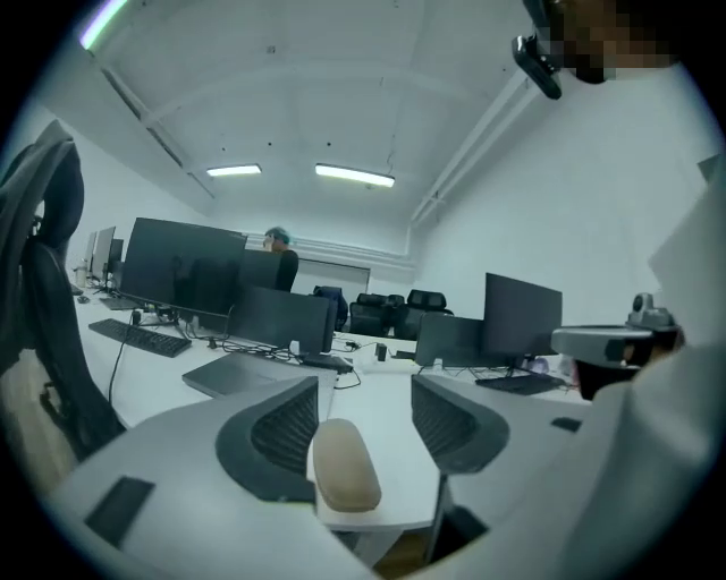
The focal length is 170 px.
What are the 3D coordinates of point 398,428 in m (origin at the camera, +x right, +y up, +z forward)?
(0.075, -0.308, 0.312)

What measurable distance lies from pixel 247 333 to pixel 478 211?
2496 millimetres

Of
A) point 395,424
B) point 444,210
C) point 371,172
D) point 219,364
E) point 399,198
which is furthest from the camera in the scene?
point 399,198

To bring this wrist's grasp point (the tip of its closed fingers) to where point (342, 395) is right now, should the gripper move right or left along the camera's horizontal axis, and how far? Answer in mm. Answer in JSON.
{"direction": "left", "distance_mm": 70}

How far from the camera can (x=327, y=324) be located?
27.32 inches

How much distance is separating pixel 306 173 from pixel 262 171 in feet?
3.312

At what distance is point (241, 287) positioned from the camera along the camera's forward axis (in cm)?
65.1

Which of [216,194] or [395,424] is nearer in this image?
[395,424]

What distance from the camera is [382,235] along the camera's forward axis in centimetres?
360.4

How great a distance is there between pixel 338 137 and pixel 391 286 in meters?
2.938

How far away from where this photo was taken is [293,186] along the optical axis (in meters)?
3.304

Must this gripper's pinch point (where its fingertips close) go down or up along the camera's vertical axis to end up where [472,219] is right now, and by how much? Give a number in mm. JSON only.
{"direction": "up", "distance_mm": 953}

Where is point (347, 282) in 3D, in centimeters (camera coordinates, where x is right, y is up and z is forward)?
(-38.2, 15.8, 377.2)

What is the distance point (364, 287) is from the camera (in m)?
3.788

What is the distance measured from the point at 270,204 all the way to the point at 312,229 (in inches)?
50.48

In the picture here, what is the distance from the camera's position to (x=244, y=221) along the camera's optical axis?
342.6 centimetres

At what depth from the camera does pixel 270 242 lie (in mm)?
1400

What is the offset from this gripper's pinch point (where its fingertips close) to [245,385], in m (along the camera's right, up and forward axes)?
(-0.290, -0.175, 0.215)

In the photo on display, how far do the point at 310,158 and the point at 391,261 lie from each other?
8.399 feet

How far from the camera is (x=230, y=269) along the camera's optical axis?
58.0cm

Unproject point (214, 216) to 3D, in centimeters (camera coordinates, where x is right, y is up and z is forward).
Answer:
(-387.3, 188.9, 338.0)

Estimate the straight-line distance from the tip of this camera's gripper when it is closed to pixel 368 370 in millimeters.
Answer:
541

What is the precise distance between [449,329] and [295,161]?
3.605 m

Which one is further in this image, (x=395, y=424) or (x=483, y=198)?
(x=483, y=198)

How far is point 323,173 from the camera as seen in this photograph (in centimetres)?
222.5

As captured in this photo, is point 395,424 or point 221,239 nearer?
point 395,424

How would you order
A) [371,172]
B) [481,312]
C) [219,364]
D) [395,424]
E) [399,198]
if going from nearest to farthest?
[395,424]
[219,364]
[481,312]
[371,172]
[399,198]
